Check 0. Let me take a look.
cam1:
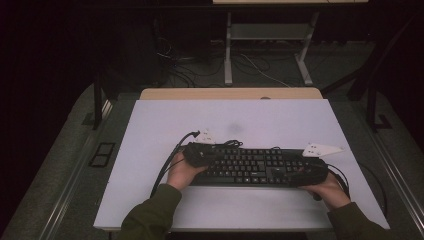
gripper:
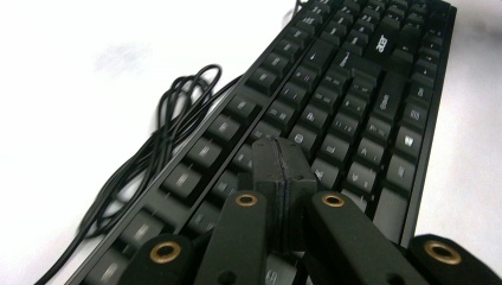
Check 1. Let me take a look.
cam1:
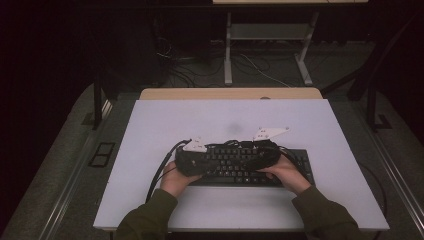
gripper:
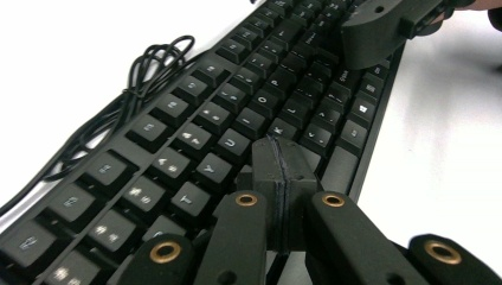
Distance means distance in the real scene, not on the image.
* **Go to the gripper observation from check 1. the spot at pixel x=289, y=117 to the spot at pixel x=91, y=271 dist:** 0.123 metres.
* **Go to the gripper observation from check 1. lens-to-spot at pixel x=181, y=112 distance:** 0.143 metres.
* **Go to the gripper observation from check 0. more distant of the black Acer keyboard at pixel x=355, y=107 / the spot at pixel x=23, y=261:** The black Acer keyboard at pixel x=355, y=107.
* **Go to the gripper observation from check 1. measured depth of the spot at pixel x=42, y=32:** 0.194 metres.
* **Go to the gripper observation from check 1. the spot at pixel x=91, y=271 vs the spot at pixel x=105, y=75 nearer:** The spot at pixel x=91, y=271.
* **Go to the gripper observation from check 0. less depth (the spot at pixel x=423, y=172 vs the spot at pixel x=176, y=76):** The spot at pixel x=423, y=172.
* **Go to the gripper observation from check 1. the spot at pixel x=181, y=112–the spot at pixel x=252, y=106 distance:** 0.043 metres.
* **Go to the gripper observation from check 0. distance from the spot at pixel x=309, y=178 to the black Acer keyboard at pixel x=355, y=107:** 0.109 metres.
